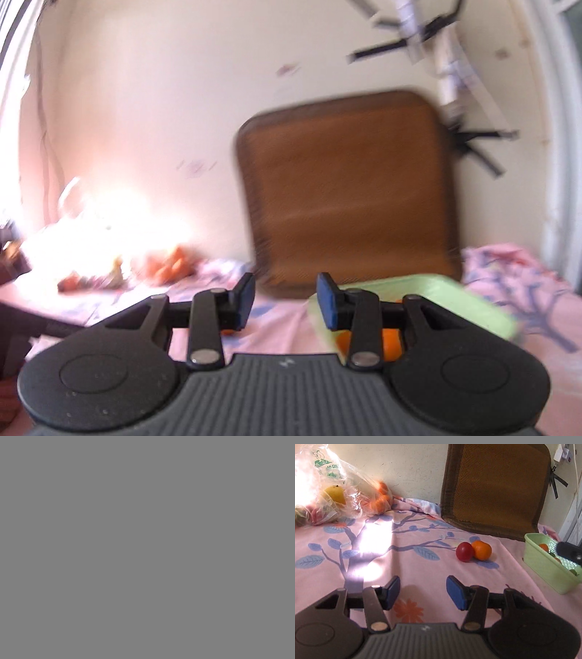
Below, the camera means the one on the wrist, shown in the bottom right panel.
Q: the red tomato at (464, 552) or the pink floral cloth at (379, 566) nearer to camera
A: pink floral cloth
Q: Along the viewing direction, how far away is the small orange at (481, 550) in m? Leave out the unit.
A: 0.242
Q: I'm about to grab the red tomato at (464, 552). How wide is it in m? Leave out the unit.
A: 0.029
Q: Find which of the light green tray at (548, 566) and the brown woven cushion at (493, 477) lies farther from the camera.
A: brown woven cushion
